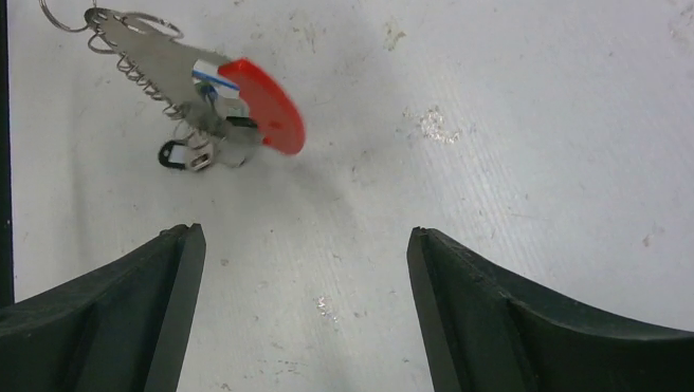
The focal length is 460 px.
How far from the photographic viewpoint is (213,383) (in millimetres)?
285

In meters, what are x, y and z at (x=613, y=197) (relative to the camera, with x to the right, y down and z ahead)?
(0.137, 0.000, 0.246)

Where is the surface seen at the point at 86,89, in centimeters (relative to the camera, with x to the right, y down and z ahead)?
(-22.9, -9.4, 38.2)

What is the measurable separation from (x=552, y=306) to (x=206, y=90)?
17.8cm

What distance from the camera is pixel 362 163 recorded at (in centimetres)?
29.1

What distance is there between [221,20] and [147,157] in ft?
0.405

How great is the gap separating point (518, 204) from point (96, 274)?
219 millimetres

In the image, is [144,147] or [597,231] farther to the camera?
[144,147]

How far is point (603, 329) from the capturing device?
0.232 feet

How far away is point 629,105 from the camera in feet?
0.833

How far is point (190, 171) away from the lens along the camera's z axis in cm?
32.8

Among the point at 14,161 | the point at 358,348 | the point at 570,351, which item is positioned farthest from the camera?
the point at 14,161

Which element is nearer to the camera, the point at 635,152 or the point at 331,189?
the point at 635,152

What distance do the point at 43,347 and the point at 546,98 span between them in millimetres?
269

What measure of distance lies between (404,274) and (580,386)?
0.678ft

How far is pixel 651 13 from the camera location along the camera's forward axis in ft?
0.859

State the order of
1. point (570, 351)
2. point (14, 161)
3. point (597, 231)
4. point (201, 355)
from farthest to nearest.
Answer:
point (14, 161) > point (201, 355) > point (597, 231) > point (570, 351)

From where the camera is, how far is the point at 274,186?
30.5 centimetres

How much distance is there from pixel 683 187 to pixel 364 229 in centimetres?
16.4

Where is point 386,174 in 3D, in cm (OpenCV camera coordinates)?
(2.4, -1.3, 28.4)

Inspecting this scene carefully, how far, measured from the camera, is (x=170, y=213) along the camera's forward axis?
1.066 ft

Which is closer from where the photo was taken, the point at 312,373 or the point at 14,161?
the point at 312,373

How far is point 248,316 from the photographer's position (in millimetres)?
289
